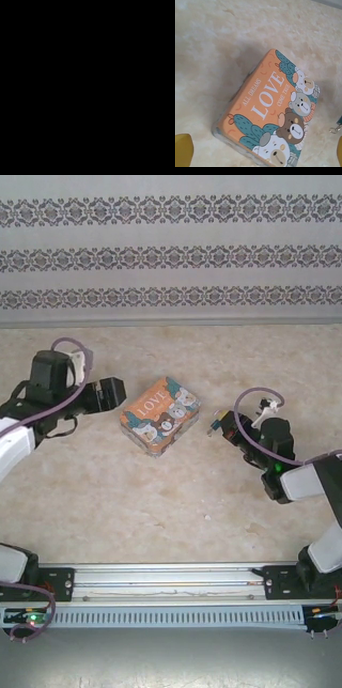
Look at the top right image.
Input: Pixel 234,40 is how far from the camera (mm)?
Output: 358mm
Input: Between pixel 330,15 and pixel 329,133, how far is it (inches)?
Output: 16.8in
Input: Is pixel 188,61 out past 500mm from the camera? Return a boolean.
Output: false
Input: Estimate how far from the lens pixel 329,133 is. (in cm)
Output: 39.8cm
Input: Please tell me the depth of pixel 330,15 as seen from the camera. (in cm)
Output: 59.4cm
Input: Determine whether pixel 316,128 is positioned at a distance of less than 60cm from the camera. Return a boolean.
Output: true
